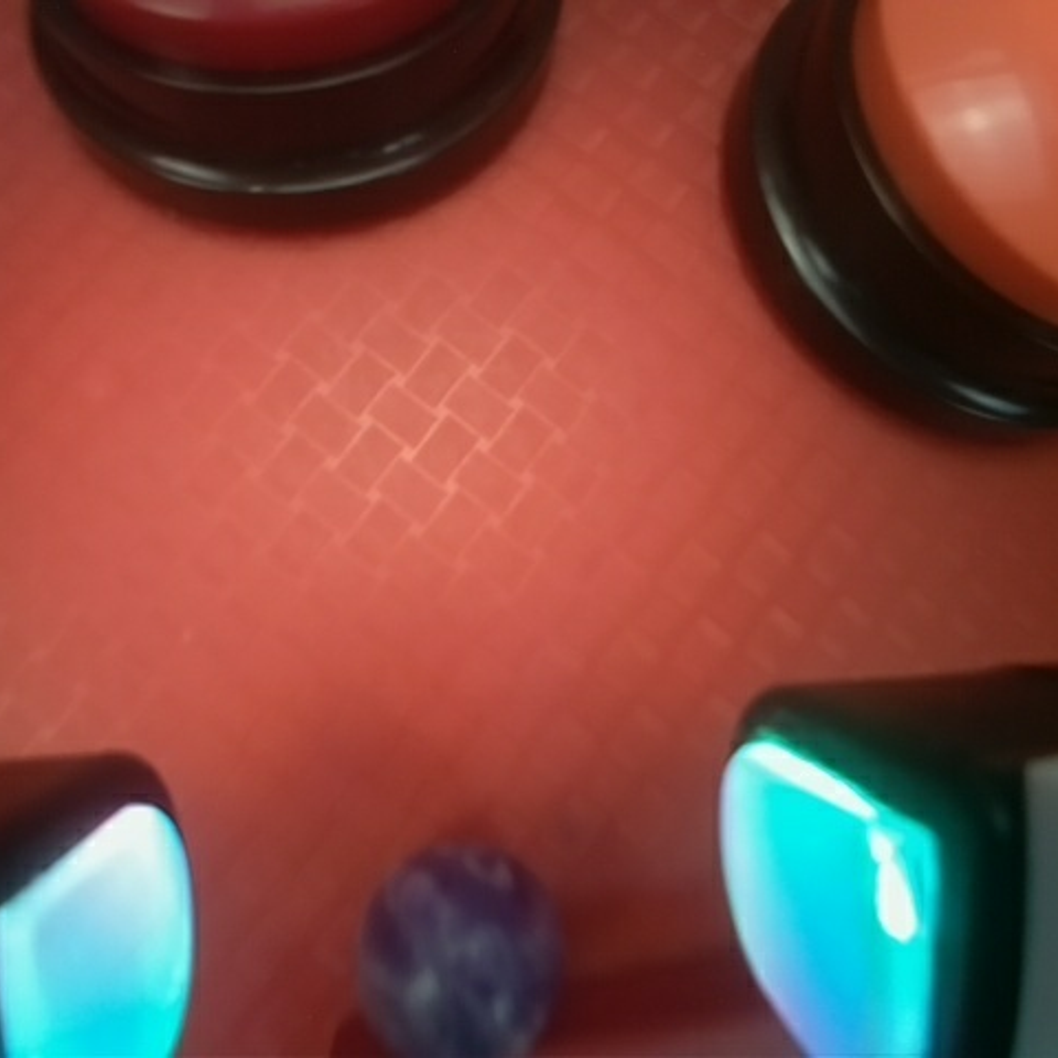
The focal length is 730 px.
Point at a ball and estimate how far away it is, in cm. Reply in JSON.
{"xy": [459, 948], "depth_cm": 8.3}
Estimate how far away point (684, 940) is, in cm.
10.8
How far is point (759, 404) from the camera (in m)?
0.120
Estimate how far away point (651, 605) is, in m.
0.115
